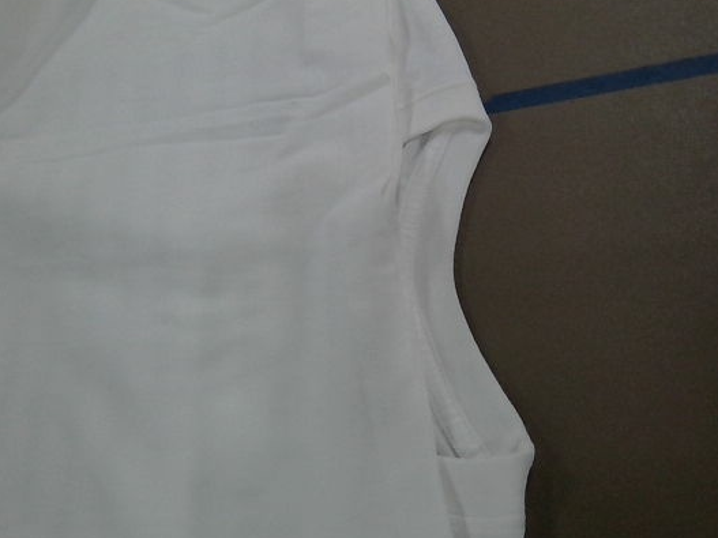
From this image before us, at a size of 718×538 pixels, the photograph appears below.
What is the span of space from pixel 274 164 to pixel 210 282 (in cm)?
6.7

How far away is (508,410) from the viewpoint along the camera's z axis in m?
0.24

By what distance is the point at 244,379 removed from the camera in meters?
0.28

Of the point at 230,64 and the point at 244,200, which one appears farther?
the point at 230,64

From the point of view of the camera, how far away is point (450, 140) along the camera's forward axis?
29.0 cm

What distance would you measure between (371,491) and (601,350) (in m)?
0.10

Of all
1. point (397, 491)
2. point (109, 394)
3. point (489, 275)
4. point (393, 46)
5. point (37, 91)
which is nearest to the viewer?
point (397, 491)

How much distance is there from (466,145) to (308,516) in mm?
173

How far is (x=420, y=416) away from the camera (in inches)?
9.70

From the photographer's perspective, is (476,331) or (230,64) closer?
(476,331)

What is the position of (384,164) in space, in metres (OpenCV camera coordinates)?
(0.012, -0.049, 0.297)

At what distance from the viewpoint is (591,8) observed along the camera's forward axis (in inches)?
11.59

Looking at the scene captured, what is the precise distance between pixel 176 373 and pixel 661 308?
0.679 feet

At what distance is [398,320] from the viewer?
26.4 centimetres

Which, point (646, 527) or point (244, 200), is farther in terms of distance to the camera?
point (244, 200)

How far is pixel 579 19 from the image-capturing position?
29.5 cm

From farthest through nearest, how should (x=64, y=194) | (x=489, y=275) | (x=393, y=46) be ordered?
(x=64, y=194) > (x=393, y=46) > (x=489, y=275)

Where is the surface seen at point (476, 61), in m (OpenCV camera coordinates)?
(0.056, -0.100, 0.305)

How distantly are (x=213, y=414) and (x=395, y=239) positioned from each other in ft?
0.36

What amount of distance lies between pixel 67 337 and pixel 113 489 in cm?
8.3

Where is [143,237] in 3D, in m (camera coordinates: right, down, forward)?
(-0.110, -0.016, 0.325)

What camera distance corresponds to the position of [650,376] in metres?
0.23

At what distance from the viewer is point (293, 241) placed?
29.6 cm
